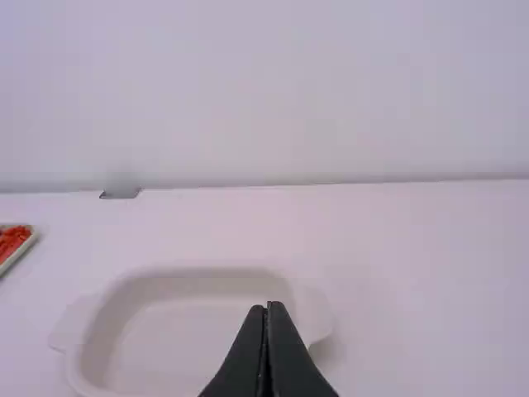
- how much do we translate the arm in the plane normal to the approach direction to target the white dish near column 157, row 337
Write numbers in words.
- Left: eleven centimetres / down: eighteen centimetres
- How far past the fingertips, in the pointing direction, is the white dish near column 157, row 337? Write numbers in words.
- Fifteen centimetres
